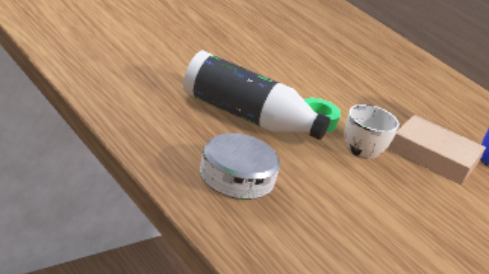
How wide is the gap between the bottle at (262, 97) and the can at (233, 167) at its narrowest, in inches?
2.4 in.
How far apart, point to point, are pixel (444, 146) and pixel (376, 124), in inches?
3.4 in.
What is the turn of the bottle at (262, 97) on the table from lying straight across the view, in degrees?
27 deg.
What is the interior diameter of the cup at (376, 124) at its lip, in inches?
2.3 in.
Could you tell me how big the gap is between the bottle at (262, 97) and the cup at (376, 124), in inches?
0.8 in.
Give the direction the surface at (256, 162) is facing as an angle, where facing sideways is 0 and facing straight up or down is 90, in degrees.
90 deg.
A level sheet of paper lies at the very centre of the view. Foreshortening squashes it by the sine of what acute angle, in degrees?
31 deg.
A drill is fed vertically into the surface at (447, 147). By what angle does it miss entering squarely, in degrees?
1 deg.
